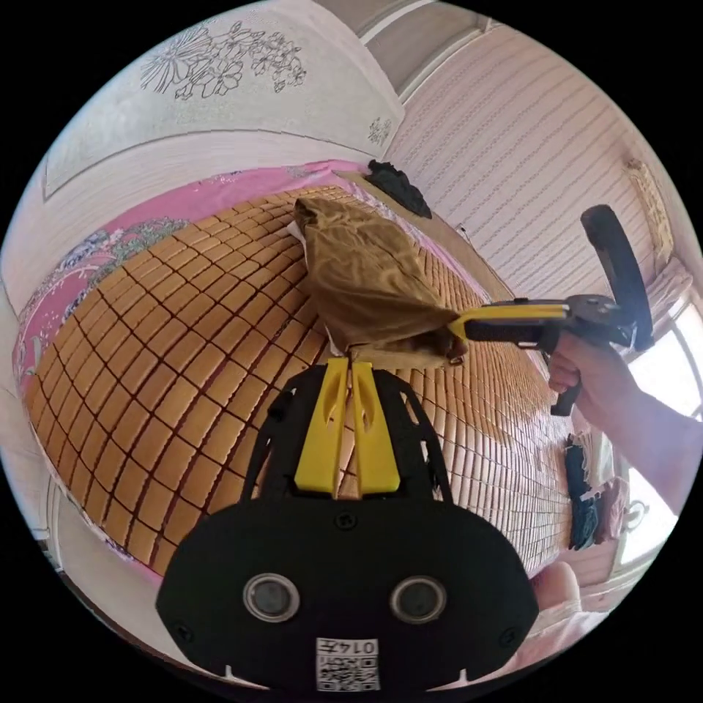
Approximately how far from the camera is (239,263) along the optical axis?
246mm

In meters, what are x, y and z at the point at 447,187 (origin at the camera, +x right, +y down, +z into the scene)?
(0.767, -1.398, 1.251)

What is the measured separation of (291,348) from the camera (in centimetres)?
23.2

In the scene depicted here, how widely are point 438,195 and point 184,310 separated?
1947 millimetres

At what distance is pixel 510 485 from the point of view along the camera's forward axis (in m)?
0.340

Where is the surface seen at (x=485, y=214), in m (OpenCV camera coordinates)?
(1.104, -1.213, 1.283)

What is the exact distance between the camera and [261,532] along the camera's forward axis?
0.040 m

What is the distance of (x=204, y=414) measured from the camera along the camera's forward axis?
155mm

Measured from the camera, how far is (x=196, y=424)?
14.7 centimetres

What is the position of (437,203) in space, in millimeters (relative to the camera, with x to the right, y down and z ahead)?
(702, -1307, 1374)

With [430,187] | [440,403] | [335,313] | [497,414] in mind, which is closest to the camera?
[335,313]

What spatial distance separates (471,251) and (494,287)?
1.292ft

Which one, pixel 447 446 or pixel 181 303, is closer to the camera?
pixel 181 303

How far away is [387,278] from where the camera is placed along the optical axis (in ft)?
1.092

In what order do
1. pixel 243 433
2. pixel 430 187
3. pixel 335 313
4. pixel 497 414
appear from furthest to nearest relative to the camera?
pixel 430 187, pixel 497 414, pixel 335 313, pixel 243 433

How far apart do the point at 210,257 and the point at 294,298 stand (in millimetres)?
138

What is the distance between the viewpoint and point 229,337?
0.199 m

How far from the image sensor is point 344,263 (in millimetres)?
291

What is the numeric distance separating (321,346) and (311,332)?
0.022 meters

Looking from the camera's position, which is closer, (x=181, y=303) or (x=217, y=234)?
(x=181, y=303)

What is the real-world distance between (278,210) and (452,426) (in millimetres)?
535

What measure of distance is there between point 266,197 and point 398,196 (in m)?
0.911
